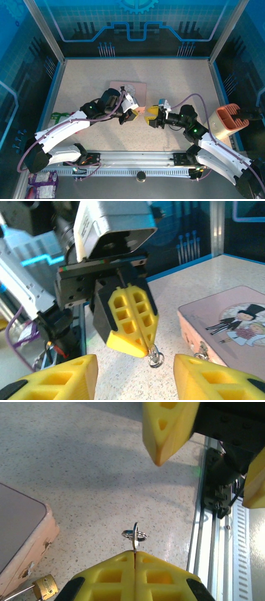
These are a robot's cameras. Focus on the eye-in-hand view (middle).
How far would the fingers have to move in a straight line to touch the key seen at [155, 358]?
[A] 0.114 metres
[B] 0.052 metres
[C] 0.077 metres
B
